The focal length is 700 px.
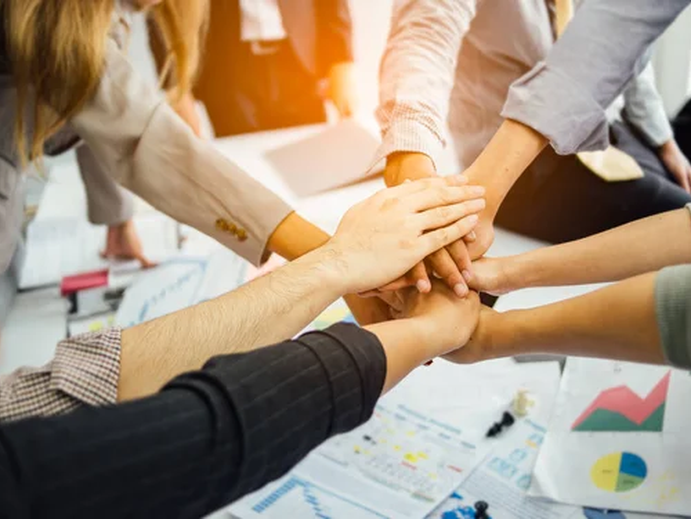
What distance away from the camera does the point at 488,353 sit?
766mm

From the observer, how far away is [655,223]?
0.74 meters

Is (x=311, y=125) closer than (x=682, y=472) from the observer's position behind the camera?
No

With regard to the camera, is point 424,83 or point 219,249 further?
point 219,249

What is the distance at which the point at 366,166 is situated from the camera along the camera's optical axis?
112 cm

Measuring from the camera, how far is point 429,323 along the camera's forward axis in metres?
0.72

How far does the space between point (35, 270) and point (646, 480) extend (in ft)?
3.43

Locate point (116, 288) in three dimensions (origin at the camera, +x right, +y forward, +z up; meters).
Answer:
(-0.39, 1.22, -0.05)

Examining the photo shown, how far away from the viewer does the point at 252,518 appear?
77cm

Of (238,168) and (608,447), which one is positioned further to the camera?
(238,168)

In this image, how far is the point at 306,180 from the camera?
1.34 metres

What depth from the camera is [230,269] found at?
1192 mm

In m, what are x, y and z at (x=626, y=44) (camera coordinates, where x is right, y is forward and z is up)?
(0.34, 0.84, 0.26)

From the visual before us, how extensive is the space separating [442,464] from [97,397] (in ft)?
1.32

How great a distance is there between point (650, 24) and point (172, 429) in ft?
2.37

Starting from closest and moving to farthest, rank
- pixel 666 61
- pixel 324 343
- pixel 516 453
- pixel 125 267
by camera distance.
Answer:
1. pixel 324 343
2. pixel 516 453
3. pixel 666 61
4. pixel 125 267

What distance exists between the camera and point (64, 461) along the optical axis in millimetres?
435

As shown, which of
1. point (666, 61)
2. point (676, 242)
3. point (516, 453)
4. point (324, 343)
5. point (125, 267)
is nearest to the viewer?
point (324, 343)

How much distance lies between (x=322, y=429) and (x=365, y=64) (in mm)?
897

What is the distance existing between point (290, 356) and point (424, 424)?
39 centimetres

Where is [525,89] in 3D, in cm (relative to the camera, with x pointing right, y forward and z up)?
(22, 85, 21)

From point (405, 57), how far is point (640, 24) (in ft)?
0.97

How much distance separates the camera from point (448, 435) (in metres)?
0.85
